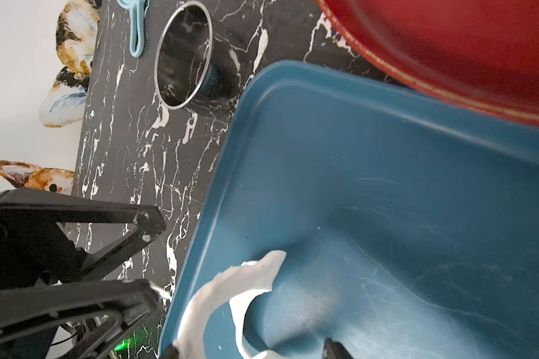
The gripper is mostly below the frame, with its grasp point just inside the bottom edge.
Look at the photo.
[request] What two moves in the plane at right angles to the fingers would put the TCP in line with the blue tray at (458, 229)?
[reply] 9 centimeters right; 3 centimeters up
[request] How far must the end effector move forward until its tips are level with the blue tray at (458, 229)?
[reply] 4 centimeters
